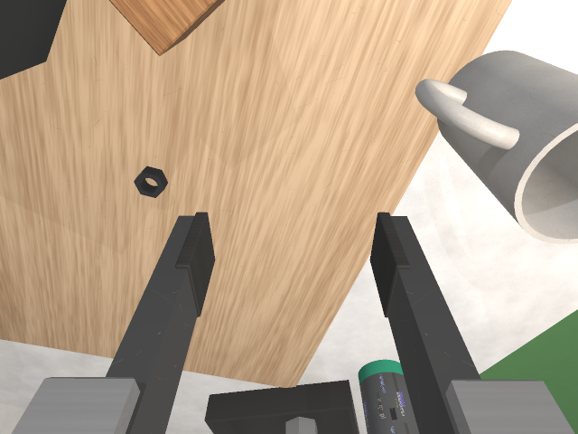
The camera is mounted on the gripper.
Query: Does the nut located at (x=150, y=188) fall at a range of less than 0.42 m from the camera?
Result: Yes
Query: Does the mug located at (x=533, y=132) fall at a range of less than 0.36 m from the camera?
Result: Yes
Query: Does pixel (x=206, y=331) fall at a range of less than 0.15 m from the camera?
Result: No
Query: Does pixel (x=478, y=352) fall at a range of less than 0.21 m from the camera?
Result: No
